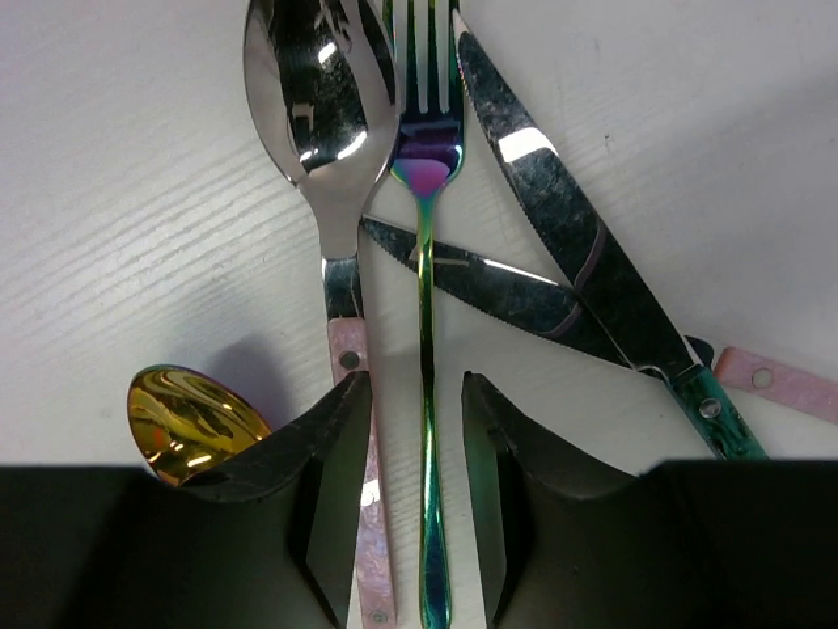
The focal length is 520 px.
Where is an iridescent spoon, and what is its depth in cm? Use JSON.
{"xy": [190, 425], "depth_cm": 13.9}
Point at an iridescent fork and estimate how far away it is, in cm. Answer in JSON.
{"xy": [428, 150], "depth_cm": 14.8}
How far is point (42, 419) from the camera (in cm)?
17.3
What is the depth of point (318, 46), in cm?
12.6
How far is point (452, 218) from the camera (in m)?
0.15
